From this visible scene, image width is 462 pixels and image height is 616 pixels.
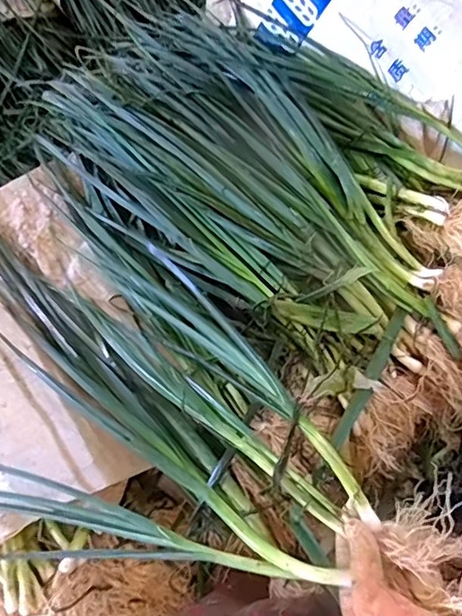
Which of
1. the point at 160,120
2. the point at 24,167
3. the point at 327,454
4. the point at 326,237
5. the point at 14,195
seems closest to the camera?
the point at 327,454

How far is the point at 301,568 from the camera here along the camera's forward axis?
398 mm

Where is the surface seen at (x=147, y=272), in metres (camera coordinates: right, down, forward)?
(-0.109, -0.046, 0.688)

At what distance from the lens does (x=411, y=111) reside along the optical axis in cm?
68.2

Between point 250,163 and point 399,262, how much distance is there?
0.229m

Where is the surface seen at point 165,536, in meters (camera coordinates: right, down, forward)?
(-0.058, 0.205, 0.461)

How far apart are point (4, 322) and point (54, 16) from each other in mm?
869

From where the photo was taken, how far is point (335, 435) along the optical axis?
1.820 feet

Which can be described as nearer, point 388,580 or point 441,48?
point 388,580

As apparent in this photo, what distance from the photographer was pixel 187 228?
0.652 m

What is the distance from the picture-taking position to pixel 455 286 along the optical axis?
547 mm

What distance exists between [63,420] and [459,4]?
28.93 inches

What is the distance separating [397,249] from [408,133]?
18.9 cm

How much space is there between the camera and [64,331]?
2.338 feet

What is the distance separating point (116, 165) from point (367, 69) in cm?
38.1

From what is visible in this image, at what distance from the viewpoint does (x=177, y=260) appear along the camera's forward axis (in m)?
0.668

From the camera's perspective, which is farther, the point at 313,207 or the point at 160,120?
the point at 160,120

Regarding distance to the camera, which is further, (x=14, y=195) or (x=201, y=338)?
(x=14, y=195)

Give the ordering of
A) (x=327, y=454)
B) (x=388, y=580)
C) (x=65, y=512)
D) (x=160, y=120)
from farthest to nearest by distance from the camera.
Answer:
(x=160, y=120)
(x=65, y=512)
(x=327, y=454)
(x=388, y=580)

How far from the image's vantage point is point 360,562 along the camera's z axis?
366 millimetres

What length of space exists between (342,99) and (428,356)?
1.291 ft

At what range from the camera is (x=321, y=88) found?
0.740 metres

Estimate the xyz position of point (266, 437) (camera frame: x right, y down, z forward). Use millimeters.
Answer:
(39, 142, 557)
